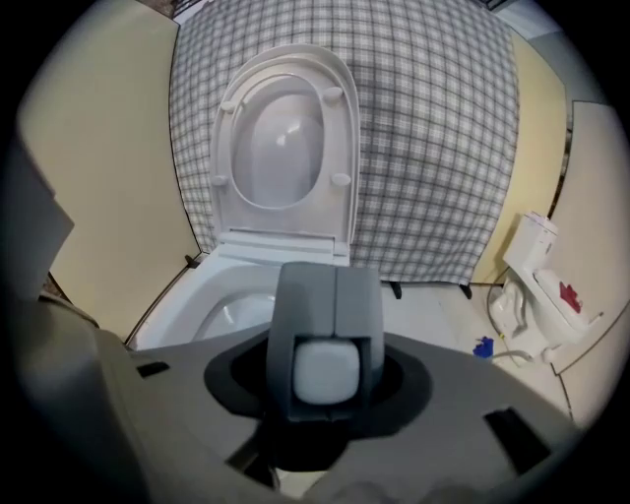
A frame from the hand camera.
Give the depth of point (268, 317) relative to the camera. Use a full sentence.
From the lens, point (268, 317) is about 40.4 centimetres away.
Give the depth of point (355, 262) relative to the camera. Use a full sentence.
From the lens, point (355, 262) is about 75.5 centimetres away.
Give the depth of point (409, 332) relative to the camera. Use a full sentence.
From the lens, point (409, 332) is about 59.0 centimetres away.
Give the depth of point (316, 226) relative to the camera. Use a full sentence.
From the lens, point (316, 226) is about 36.4 centimetres away.
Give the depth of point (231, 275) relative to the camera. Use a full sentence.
From the lens, point (231, 275) is about 34.4 centimetres away.
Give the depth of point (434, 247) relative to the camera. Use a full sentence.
From the lens, point (434, 247) is about 65.6 centimetres away.
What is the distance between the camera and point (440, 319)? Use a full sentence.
Along the camera's viewing axis, point (440, 319) is 62.1 centimetres out.
